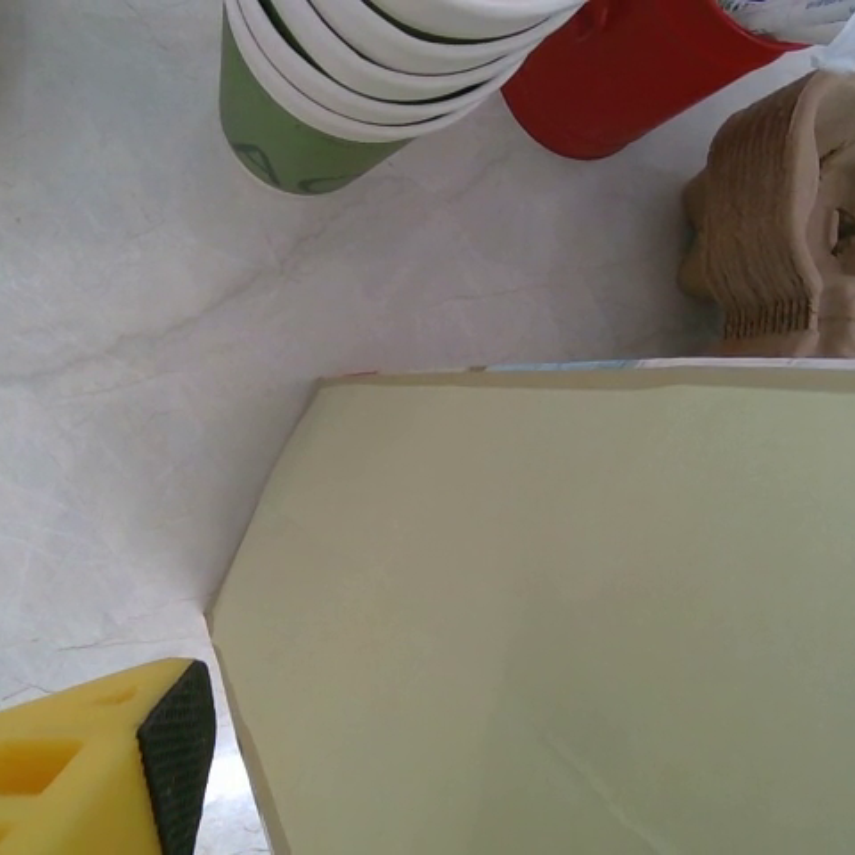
Query: Trimming one side off the image so that the part of the red holder located at (631,81) is cut out, which side goes, the right or left?
Result: right
Query: Suppose the image were accidentally flipped left-to-right. On which side of centre would the red holder located at (631,81) then be, right or left?
Result: left
